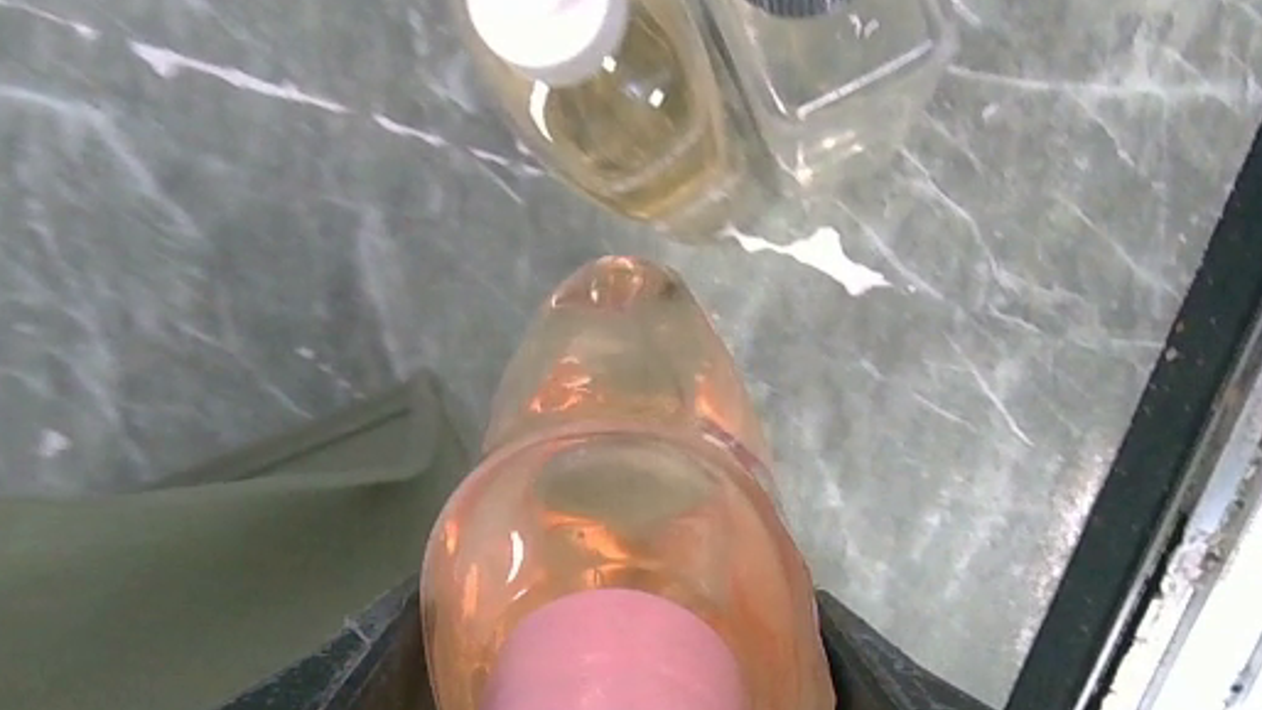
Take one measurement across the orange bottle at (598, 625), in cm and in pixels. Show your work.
Physical size ≈ 5.1 cm
Edges: (426, 637), (814, 611)
Apparent size = √((814 - 426)² + (637 - 611)²) = 389 px
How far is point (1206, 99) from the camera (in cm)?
33.7
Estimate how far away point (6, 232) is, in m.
0.427
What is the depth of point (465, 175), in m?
0.387
